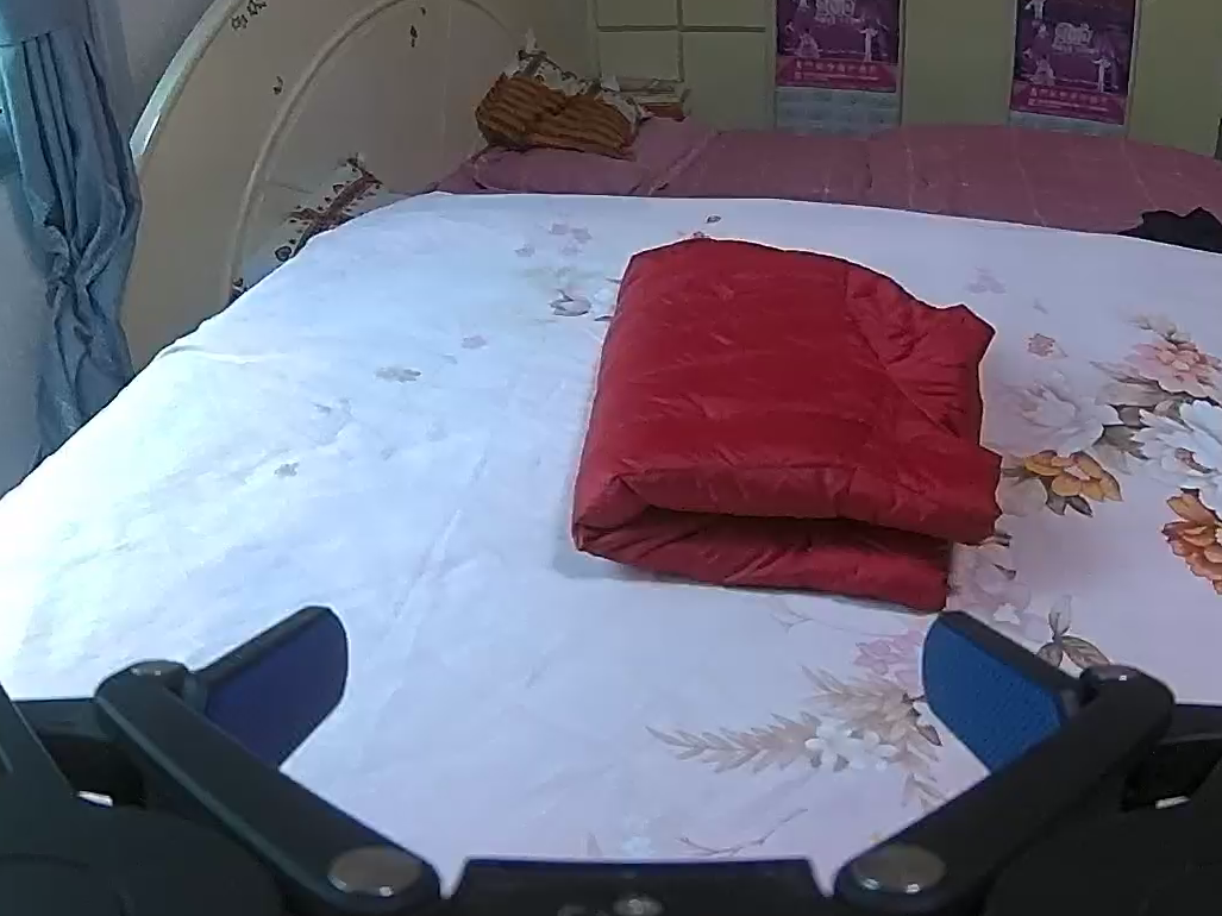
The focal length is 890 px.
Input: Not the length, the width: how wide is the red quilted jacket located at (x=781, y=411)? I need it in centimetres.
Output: 23.7 cm
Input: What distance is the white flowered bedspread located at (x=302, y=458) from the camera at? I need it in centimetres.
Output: 56.3 cm
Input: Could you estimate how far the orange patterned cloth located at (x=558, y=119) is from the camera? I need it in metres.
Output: 1.981 m
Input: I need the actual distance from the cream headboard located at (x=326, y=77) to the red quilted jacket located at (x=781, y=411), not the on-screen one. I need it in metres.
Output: 1.201 m
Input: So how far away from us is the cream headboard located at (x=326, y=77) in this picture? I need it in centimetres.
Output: 135.2 cm
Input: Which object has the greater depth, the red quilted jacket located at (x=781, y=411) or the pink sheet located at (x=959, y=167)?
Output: the pink sheet
